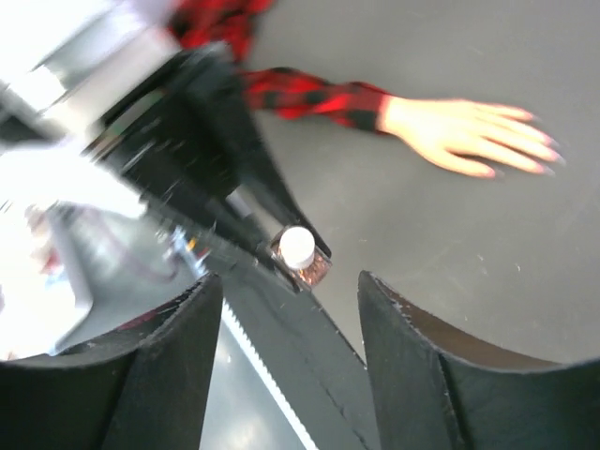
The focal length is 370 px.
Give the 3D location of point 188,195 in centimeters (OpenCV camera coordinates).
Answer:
(-5.2, -1.5, 17.3)

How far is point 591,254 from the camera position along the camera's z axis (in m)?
0.388

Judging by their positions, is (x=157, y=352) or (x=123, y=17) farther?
(x=123, y=17)

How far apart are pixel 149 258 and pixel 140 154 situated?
53.0 cm

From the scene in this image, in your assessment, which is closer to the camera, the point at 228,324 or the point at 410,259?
the point at 410,259

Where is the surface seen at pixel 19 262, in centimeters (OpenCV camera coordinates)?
(-51.4, 6.2, 66.5)

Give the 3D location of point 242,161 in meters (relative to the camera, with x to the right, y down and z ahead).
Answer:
(-0.029, -0.033, 0.185)

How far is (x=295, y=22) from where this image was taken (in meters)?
0.600

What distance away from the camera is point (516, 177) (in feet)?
1.413

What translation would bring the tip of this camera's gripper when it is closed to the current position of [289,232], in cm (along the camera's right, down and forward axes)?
(-0.1, -1.8, 2.1)

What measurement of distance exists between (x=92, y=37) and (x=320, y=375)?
1.479ft

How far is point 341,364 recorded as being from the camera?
0.471 m

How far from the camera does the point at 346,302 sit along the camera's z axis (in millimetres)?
486

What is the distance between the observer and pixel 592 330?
37.6 cm

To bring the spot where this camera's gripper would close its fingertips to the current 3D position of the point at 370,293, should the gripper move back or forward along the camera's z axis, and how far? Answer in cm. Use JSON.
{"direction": "back", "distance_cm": 2.8}

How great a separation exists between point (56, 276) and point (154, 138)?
0.637m

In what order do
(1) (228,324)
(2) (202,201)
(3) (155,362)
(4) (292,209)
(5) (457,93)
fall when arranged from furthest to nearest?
(1) (228,324) > (5) (457,93) > (4) (292,209) > (2) (202,201) > (3) (155,362)

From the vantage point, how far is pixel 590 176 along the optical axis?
401 mm

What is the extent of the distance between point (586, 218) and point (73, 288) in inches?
30.44

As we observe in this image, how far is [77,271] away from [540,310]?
741 mm

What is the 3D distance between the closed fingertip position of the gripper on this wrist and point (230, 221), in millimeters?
57

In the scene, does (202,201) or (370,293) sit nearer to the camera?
(370,293)

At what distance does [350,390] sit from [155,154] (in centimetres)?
40.6

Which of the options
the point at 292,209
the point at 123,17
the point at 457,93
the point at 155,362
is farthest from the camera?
the point at 457,93

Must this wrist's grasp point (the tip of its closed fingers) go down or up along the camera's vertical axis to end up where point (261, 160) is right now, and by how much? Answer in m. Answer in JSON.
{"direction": "up", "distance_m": 0.055}

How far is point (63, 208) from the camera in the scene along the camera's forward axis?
750 millimetres

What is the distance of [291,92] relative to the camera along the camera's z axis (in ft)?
1.746
